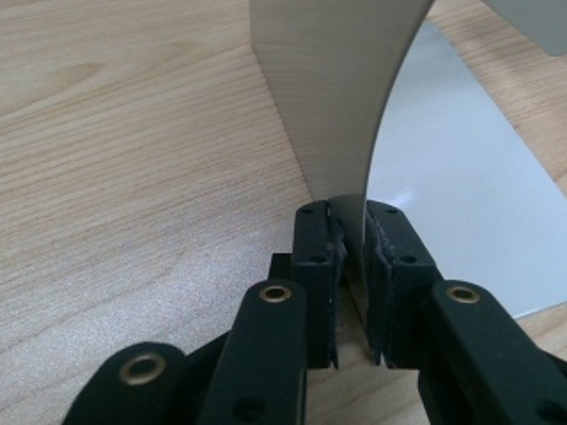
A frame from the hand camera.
Operator: Would you say the spot at pixel (208, 43) is behind the spot at pixel (514, 282), depth-wise, from the camera's view? True or false?
Robot: true
Operator: Give an estimate of the distance between the spot at pixel (514, 282) and the flat base plate at (473, 193). In centimetres, please.
Robot: around 3.0 cm
Operator: I need to know which is nearer the camera, the spot at pixel (163, 68) or the flat base plate at (473, 193).
Robot: the flat base plate at (473, 193)
Operator: What's the camera depth reading for the spot at pixel (64, 232)? In centimetres, please.
Robot: around 11.6 cm
